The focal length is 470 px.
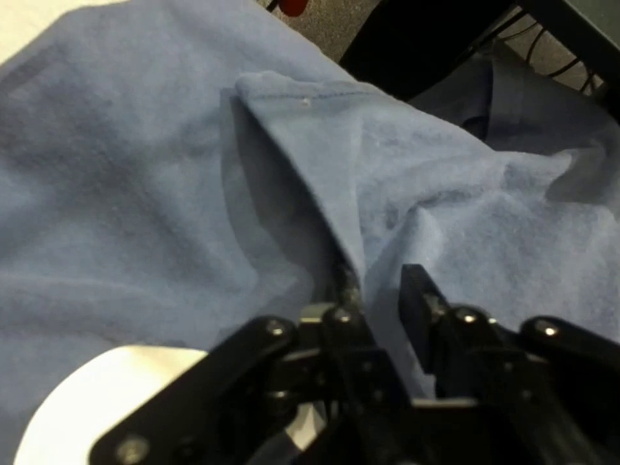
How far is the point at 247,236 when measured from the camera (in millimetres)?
190

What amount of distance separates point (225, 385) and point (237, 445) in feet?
0.049

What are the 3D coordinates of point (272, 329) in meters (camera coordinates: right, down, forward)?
(-0.009, 0.024, 0.117)

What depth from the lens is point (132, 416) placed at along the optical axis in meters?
0.089

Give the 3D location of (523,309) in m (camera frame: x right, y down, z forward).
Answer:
(0.091, 0.033, 0.207)

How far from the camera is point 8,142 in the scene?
6.46 inches

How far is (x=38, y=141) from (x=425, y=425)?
158mm

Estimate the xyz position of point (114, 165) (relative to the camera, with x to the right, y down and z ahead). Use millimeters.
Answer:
(-73, -25, 174)

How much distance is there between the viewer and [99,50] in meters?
0.174

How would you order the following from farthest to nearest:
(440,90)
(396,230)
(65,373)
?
1. (440,90)
2. (396,230)
3. (65,373)

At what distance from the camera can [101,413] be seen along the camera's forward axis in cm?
15.4

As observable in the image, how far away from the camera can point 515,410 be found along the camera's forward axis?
87 millimetres

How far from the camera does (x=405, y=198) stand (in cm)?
20.7

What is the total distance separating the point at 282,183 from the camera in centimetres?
19.4

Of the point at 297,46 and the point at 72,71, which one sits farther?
the point at 297,46

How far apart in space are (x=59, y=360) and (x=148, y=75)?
0.111 metres

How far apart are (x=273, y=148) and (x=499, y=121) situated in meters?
0.147

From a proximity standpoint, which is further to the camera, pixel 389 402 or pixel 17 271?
pixel 17 271

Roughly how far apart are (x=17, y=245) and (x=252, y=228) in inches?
3.33

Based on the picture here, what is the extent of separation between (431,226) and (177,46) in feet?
0.430

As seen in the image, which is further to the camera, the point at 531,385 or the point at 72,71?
the point at 72,71

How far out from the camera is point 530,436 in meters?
0.078

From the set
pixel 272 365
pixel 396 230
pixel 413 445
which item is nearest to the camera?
pixel 413 445
